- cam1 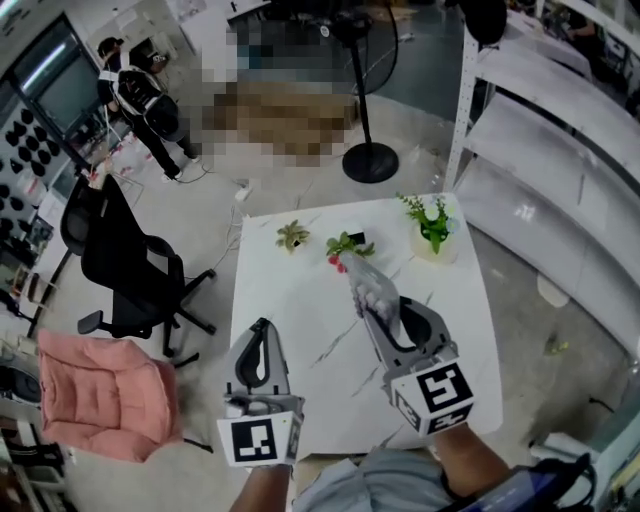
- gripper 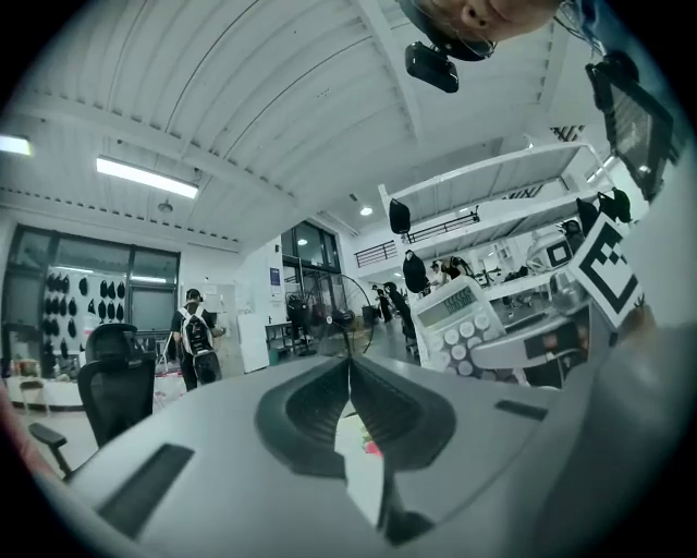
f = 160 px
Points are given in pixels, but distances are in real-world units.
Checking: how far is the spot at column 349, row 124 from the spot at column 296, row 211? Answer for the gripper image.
approximately 1.44 m
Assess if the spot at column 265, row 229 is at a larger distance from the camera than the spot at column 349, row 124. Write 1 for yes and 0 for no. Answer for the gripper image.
1
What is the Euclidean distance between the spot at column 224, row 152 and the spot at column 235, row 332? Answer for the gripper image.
approximately 2.67 m
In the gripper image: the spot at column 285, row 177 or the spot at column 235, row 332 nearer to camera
the spot at column 285, row 177
